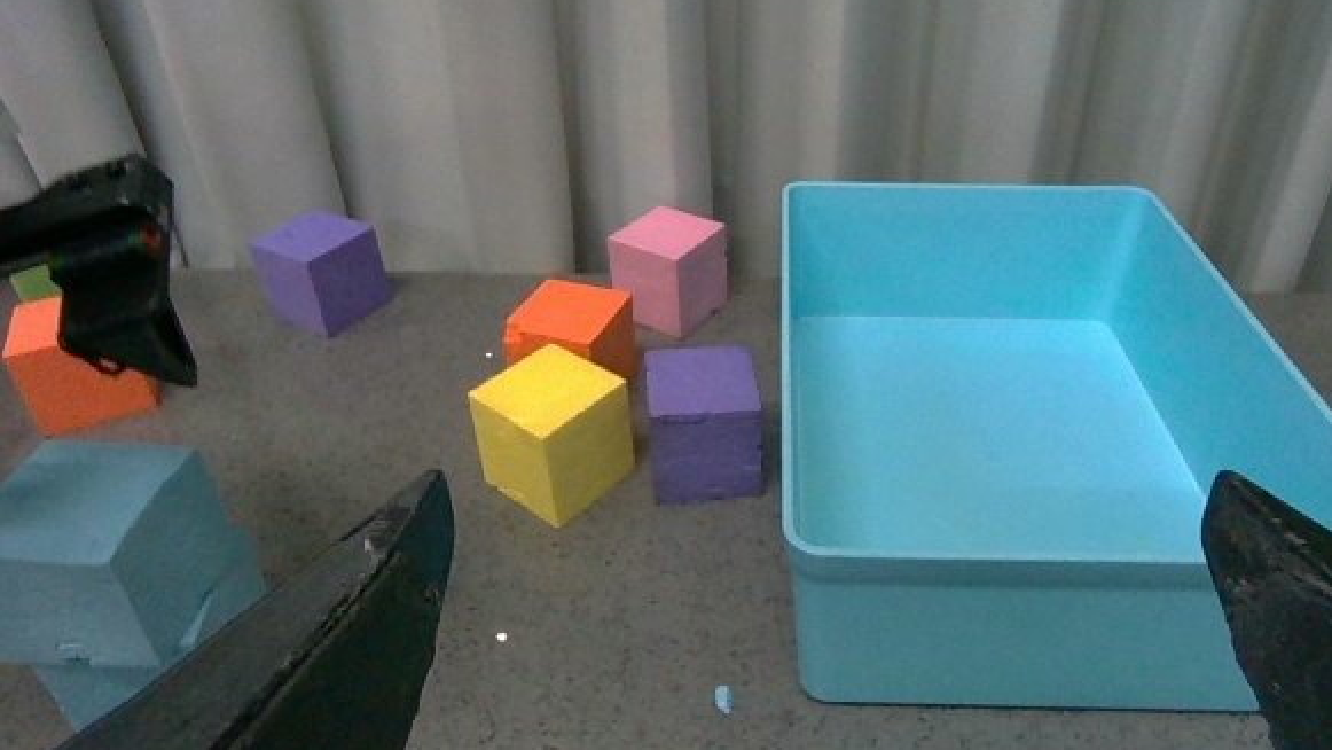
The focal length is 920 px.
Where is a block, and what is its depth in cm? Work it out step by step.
Position in the image: (553, 418)
Edge pixels: (513, 366), (599, 496)
Size in pixels = sqrt((599 - 513)^2 + (496 - 366)^2) = 156 px
True size ≈ 8.3 cm
Depth = focal length * true size / size in pixels = 920 * 8.3 / 156 = 48.9 cm
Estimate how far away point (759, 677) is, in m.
0.395
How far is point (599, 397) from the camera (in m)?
0.467
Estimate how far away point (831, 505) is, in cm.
48.4
